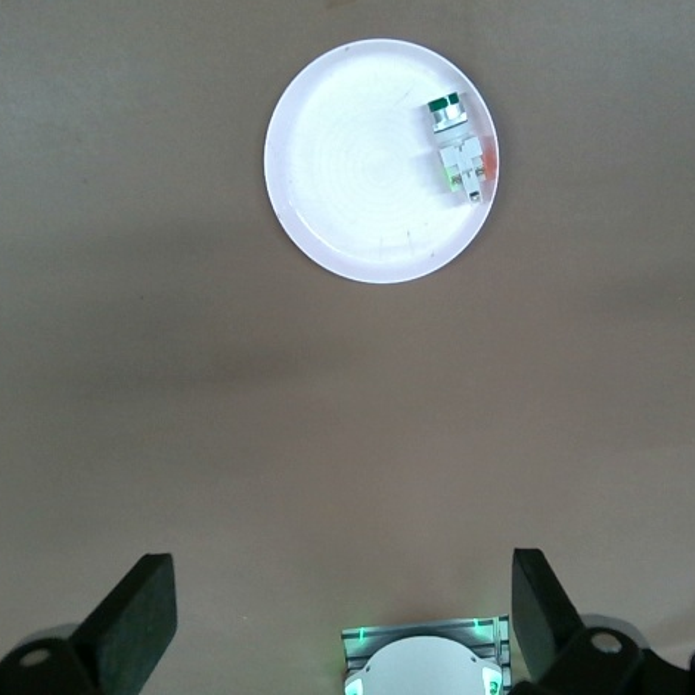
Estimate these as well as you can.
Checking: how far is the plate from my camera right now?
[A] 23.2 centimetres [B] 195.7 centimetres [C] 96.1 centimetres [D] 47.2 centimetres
D
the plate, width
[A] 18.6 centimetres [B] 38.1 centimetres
A
